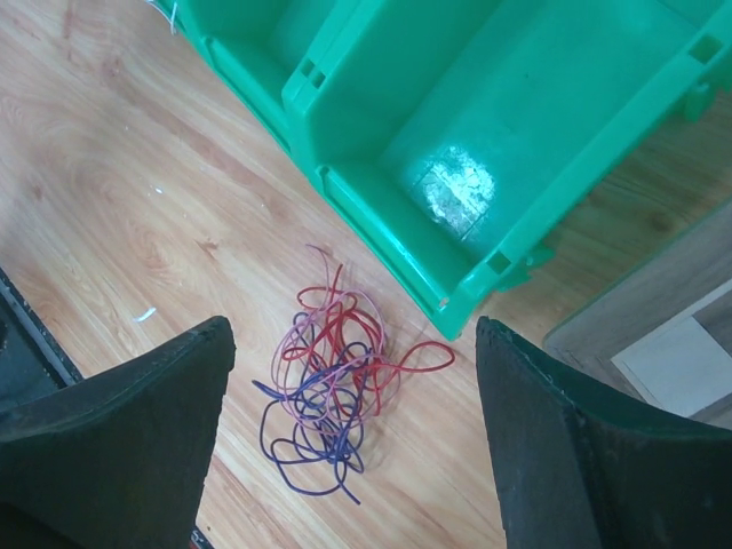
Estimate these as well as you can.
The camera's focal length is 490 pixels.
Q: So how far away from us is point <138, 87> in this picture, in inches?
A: It's roughly 16.0 inches from the lens.
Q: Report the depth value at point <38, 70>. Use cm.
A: Point <38, 70> sits about 49.1 centimeters away.
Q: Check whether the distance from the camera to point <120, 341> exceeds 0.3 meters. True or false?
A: True.
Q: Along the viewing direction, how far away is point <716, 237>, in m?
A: 0.179 meters or so.
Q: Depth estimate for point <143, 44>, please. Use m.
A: Point <143, 44> sits about 0.402 meters away.
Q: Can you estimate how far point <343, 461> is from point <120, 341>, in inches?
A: Approximately 9.8 inches.
